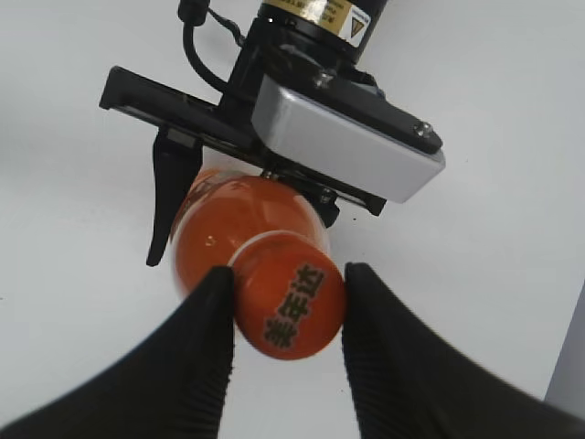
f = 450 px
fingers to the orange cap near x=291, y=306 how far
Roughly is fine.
approximately 0.01 m
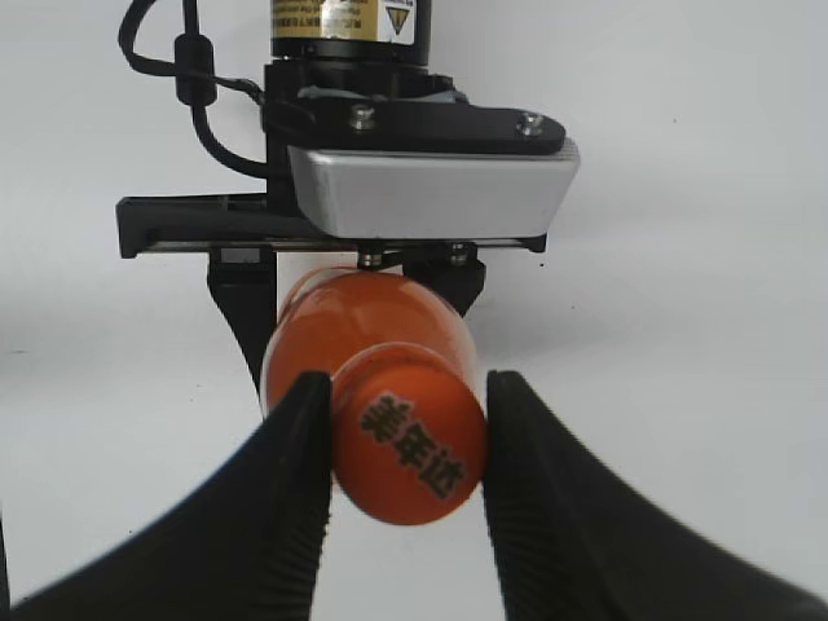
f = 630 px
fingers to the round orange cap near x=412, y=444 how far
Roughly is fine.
approximately 0.01 m
